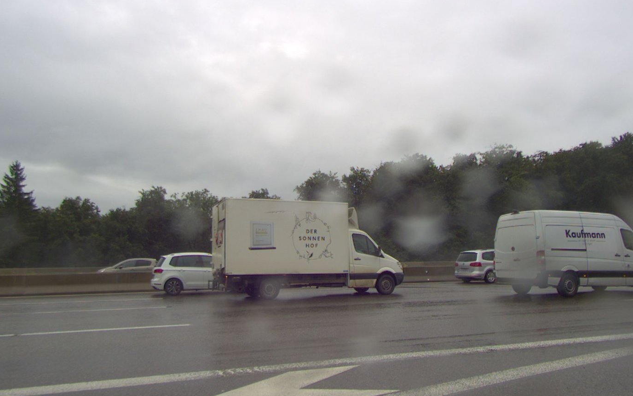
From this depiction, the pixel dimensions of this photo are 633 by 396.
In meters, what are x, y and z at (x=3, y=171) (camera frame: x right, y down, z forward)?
(-55.21, -4.55, 76.93)

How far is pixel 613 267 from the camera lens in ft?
49.7

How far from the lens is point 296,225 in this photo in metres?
14.8

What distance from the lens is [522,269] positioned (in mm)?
14115

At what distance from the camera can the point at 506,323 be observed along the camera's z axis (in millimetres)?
14404

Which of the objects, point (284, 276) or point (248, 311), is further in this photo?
point (284, 276)

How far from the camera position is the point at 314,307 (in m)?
14.9

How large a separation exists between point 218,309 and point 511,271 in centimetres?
915

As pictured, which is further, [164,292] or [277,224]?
[164,292]

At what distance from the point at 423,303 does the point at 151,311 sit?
10584 millimetres

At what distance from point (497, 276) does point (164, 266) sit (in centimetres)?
1163

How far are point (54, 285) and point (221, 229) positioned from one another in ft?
29.6

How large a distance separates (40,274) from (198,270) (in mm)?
6805

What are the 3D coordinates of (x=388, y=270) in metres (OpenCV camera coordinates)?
(2.55, 2.48, 16.16)

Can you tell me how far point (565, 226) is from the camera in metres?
14.6

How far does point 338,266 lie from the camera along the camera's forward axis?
51.2 ft

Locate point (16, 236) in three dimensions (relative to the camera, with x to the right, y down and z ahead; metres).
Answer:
(-52.07, 6.36, 75.24)

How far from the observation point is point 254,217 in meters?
14.2

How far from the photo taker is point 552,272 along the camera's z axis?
46.3 feet

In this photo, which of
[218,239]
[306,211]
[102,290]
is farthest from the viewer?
[102,290]

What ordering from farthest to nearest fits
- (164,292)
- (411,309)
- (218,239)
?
(164,292) → (218,239) → (411,309)

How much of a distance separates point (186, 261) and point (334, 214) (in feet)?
20.0

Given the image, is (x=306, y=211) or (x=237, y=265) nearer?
(x=237, y=265)
